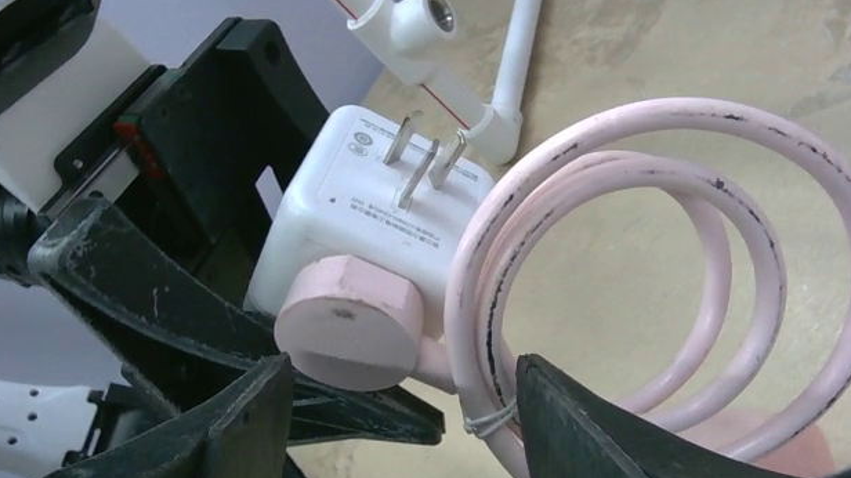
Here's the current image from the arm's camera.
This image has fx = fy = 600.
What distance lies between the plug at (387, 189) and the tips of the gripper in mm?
I'd put it at 47 mm.
